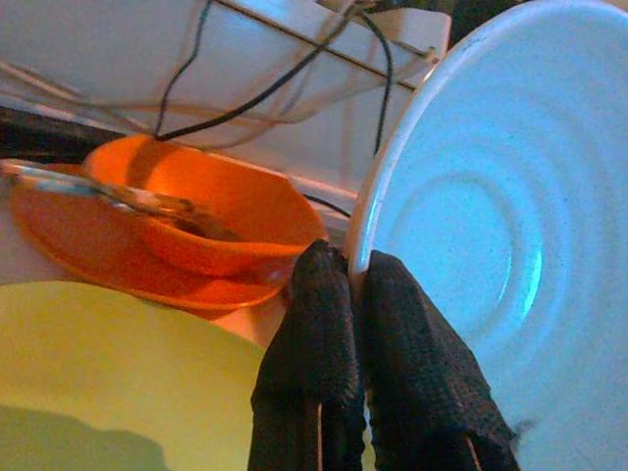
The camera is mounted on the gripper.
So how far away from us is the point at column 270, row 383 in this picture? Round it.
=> Somewhere near 7 cm.
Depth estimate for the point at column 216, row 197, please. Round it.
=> Estimated at 39 cm.
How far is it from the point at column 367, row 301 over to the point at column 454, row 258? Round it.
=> Roughly 7 cm in a straight line.
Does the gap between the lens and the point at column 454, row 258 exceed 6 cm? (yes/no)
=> yes
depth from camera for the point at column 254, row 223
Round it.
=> It's about 37 cm away.
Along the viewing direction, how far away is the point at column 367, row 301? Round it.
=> It's about 8 cm away.
